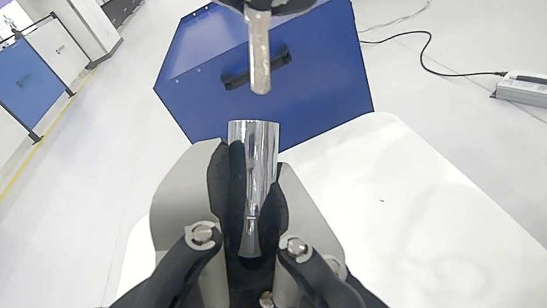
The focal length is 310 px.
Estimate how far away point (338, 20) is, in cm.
55.9
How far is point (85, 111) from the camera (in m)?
4.008
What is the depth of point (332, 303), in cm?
7.3
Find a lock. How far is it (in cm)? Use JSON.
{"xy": [250, 177], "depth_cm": 10.8}
